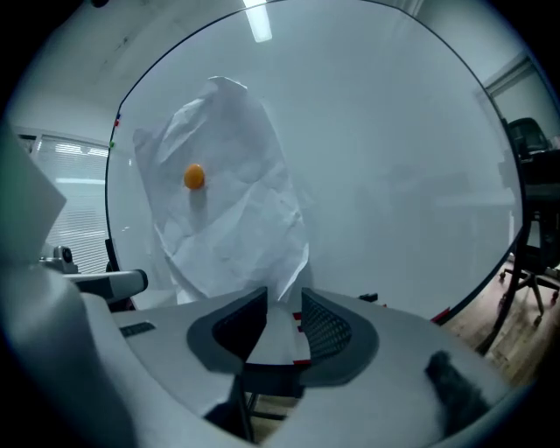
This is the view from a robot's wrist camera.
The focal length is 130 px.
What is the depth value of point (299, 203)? 11.9 centimetres
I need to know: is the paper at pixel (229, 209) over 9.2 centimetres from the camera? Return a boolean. true
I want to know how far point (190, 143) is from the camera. 13.2 centimetres
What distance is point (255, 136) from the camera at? 11.9 centimetres
